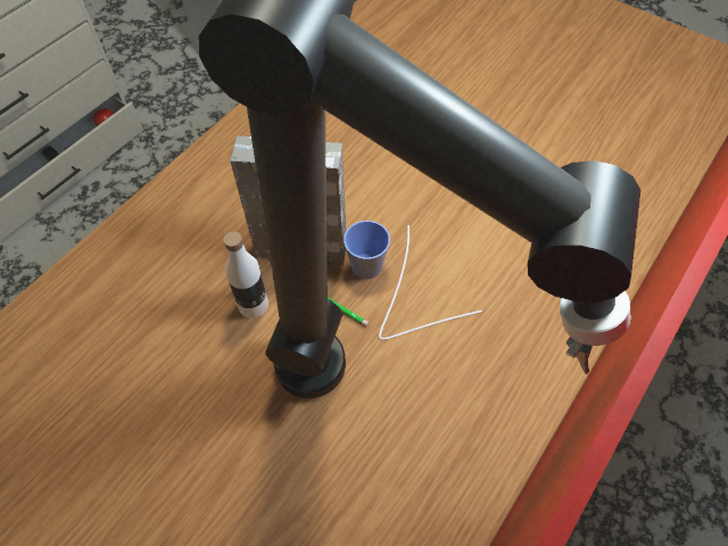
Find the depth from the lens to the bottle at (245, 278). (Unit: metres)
1.13 m
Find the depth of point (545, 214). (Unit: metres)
0.61 m
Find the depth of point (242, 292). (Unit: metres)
1.17 m
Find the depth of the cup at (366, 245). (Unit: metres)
1.31 m
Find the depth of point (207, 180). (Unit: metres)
1.44 m
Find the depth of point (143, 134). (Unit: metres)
2.50 m
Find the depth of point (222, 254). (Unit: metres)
1.33 m
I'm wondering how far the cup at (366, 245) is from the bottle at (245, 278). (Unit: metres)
0.29 m
